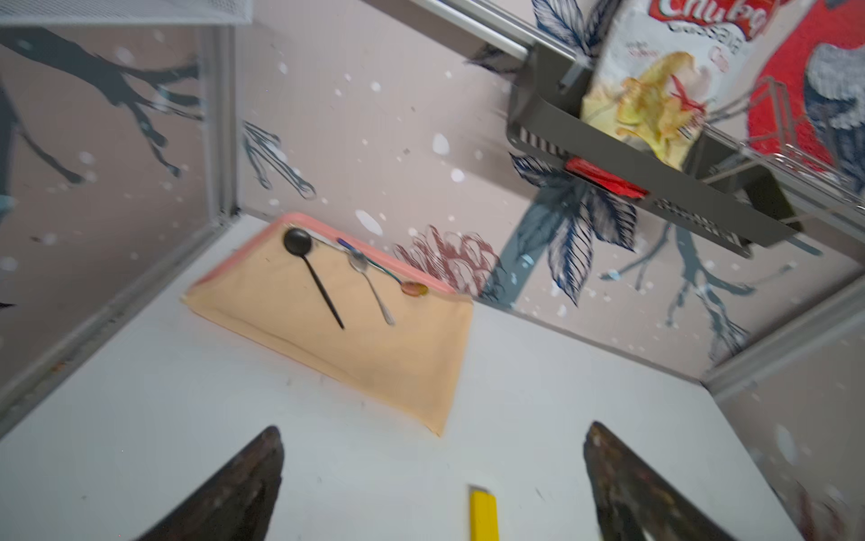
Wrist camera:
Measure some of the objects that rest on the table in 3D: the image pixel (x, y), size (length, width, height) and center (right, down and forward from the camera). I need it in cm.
- beige cloth: [270, 298]; [39.0, 22.8, 1.9]; [-13.1, 6.2, 49.6] cm

